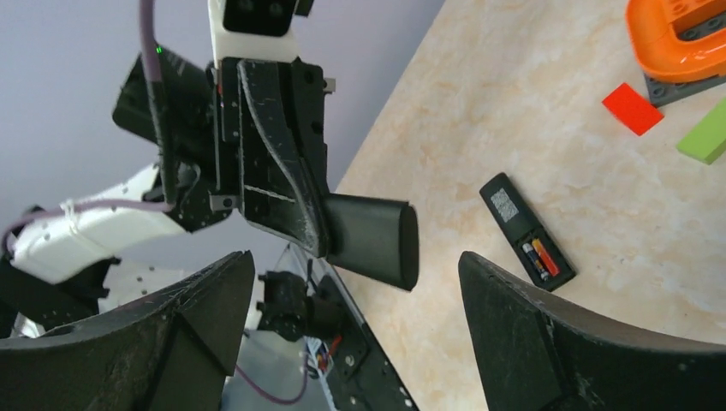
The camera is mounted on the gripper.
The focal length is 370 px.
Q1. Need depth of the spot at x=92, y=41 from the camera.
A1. 58.2 centimeters

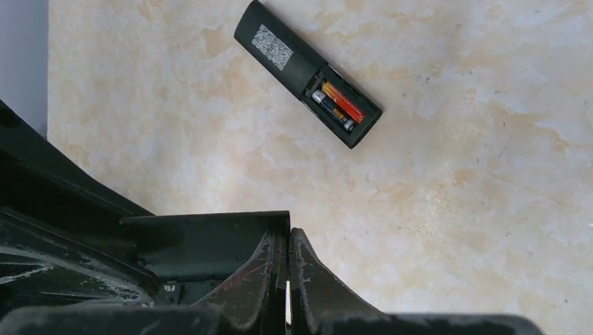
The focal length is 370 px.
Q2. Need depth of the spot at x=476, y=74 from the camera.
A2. 25.0 centimeters

